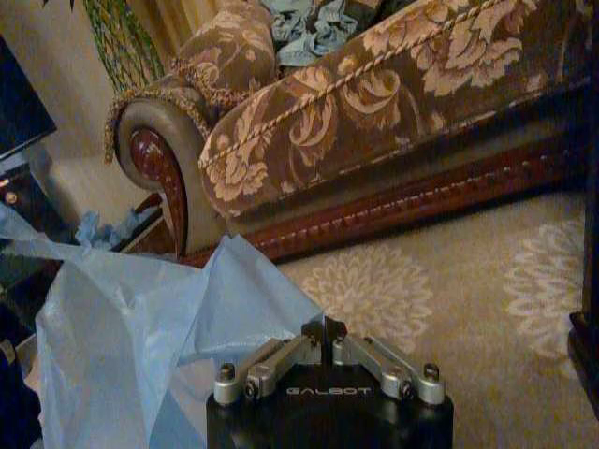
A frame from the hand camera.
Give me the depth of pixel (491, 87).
The camera is 637 millimeters from pixel (491, 87).
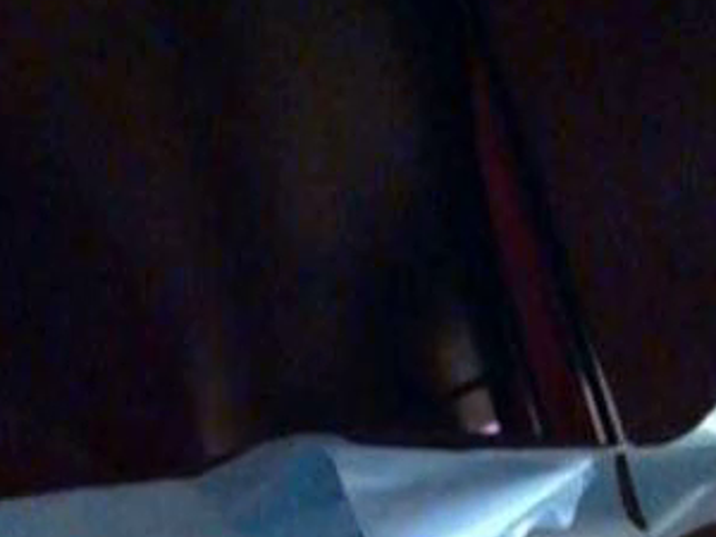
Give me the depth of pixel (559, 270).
The camera is 372 millimeters from pixel (559, 270).
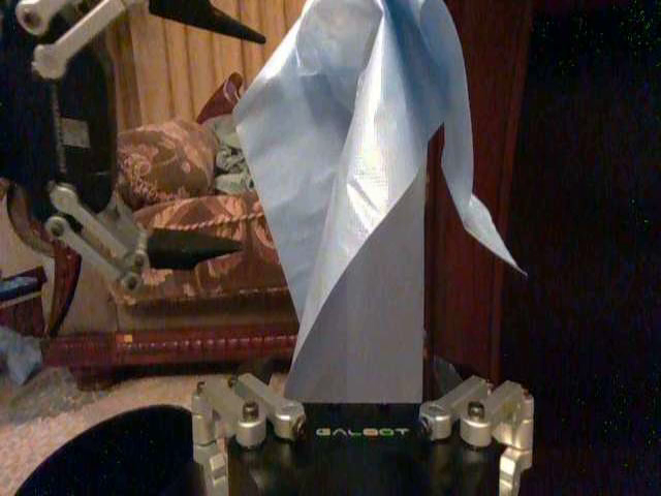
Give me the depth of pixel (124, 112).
The camera is 2506 millimeters from pixel (124, 112).
